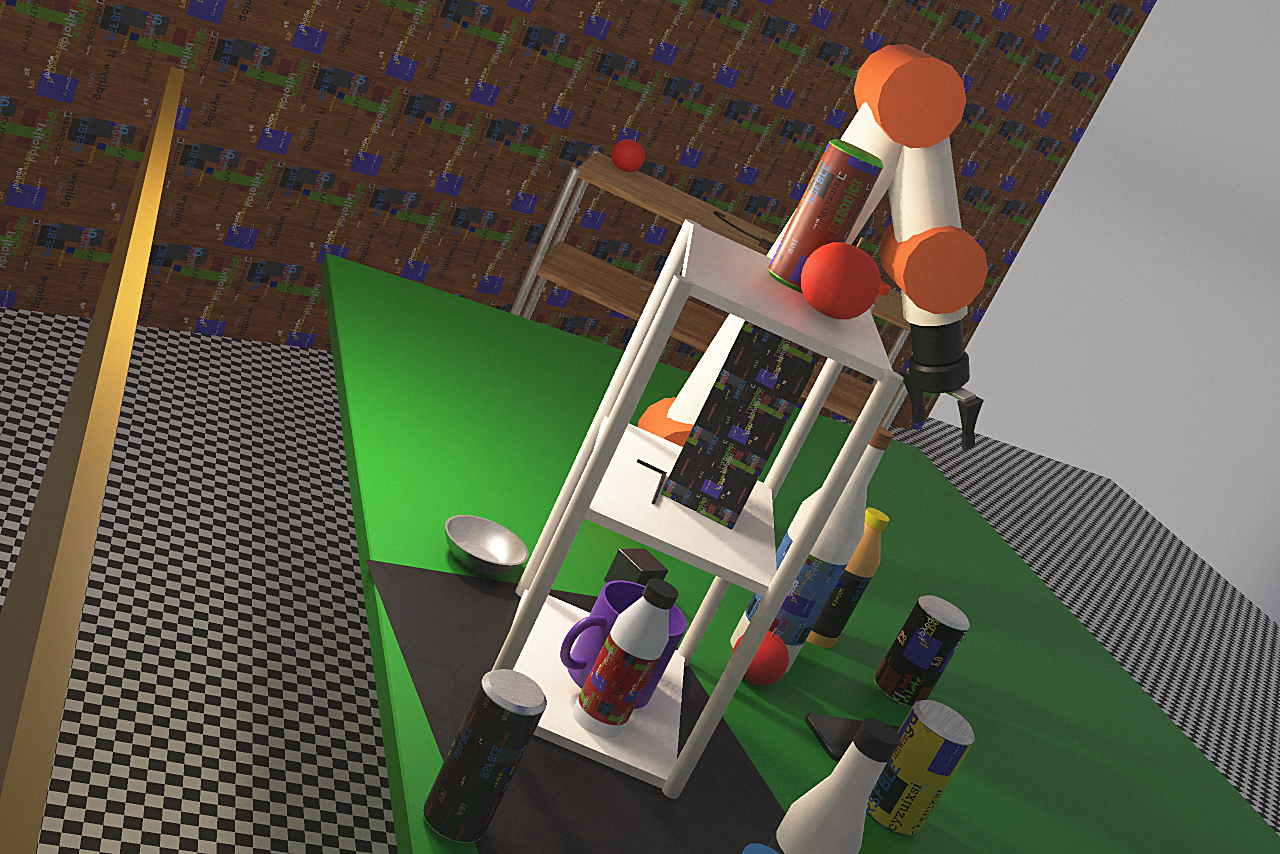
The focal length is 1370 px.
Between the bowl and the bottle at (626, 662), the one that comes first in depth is the bottle.
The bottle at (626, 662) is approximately 0.05 metres in width.
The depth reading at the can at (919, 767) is 1.32 metres.
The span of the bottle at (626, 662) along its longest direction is 0.16 metres.
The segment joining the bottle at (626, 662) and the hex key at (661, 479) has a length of 0.17 metres.
